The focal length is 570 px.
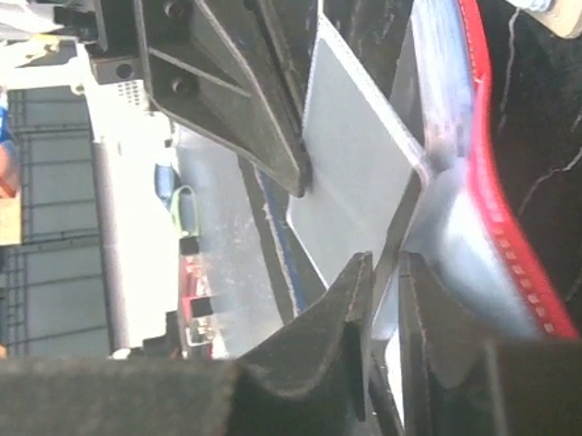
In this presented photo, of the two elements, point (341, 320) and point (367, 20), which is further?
point (367, 20)

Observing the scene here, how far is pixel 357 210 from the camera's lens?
0.16 metres

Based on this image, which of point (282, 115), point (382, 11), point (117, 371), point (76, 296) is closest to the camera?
point (117, 371)

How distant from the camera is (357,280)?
0.12 metres

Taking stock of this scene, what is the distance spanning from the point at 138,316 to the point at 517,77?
94.14 inches

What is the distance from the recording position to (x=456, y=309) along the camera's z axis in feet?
0.32

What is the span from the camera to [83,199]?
8.804 feet

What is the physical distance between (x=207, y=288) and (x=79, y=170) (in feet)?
6.74

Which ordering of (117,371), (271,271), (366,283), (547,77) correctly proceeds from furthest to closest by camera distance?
(271,271) → (547,77) → (366,283) → (117,371)

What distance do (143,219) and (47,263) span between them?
40.1 cm

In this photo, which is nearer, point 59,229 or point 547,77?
point 547,77

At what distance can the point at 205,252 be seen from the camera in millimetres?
864

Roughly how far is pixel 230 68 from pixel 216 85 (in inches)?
0.56

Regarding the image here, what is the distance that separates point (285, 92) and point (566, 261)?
100 millimetres

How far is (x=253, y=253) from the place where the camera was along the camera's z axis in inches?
21.29

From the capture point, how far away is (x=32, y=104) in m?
2.94

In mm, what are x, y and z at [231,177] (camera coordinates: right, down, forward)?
(-58, -42, 599)

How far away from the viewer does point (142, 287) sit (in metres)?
2.48

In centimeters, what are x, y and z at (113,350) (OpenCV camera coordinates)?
(-66.1, 50.2, 234.3)

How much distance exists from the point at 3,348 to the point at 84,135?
0.99m

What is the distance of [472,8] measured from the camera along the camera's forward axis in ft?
0.48

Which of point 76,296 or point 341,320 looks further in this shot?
point 76,296

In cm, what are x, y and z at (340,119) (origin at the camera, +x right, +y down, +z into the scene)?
(1.4, -2.7, 15.8)
